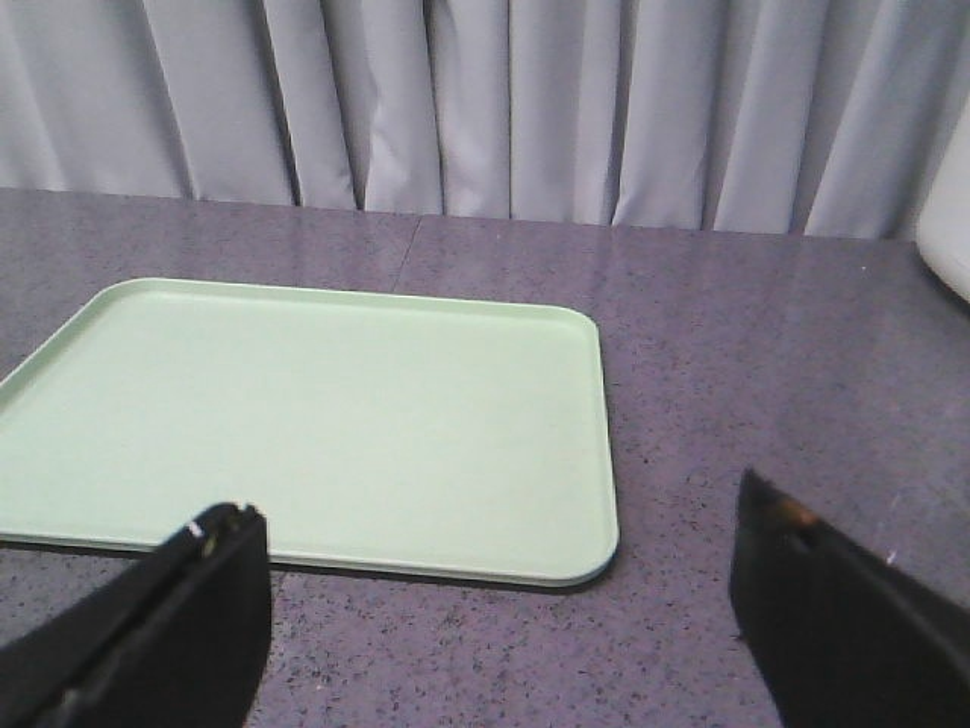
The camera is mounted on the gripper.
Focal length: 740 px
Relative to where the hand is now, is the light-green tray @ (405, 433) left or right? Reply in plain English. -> Left, as far as I can tell.
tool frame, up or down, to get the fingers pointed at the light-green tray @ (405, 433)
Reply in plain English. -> It's down in the gripper's frame.
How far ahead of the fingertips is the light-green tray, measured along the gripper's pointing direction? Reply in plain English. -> Approx. 12.1 in.
